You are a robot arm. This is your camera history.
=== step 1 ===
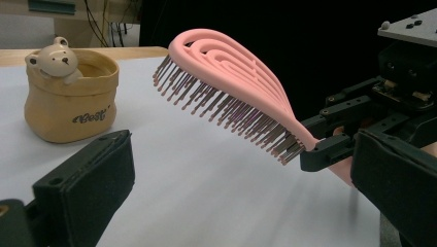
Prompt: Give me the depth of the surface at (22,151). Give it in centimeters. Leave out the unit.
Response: 21.0

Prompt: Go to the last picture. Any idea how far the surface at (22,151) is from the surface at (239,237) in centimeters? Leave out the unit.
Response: 22.2

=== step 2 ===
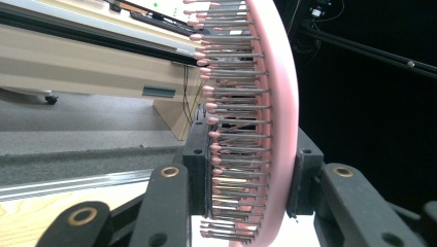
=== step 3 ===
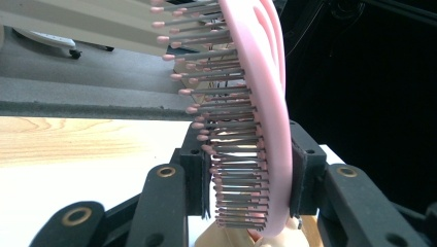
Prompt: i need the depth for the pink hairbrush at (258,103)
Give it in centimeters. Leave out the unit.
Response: 7.5

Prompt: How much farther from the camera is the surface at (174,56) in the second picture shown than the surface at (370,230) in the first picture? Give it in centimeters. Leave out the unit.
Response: 69.4

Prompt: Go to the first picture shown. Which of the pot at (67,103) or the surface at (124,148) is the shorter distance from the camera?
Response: surface at (124,148)

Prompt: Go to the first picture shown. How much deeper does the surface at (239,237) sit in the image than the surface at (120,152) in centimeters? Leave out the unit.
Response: 13.8

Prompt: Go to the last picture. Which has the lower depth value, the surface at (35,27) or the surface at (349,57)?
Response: surface at (35,27)

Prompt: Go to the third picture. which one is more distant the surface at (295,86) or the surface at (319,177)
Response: surface at (295,86)

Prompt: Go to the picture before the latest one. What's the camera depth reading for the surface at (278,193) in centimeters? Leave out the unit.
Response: 8.2

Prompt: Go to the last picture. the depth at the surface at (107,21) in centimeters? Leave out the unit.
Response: 108.6

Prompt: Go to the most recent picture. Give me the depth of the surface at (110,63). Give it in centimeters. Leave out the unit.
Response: 167.6

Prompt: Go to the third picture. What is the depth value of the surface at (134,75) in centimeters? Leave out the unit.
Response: 167.6

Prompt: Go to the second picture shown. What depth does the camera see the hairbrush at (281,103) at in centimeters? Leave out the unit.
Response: 7.4

